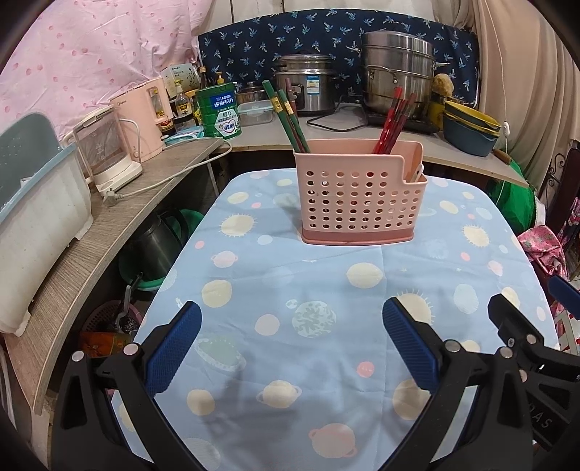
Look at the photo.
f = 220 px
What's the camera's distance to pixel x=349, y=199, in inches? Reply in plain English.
Measured from the camera, pixel x=349, y=199 is 11.1 inches away.
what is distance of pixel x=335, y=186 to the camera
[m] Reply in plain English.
Pixel x=335, y=186 lies at roughly 0.274 meters from the camera.
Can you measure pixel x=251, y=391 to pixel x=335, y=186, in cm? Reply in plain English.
The estimated distance from pixel x=335, y=186 to pixel x=251, y=391 is 26.1 centimeters.
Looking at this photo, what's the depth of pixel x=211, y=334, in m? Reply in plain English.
The camera is separated from pixel x=211, y=334 by 0.245 meters.
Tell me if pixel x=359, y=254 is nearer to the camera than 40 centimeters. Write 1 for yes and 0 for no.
1
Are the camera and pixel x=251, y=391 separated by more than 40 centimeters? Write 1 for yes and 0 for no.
0
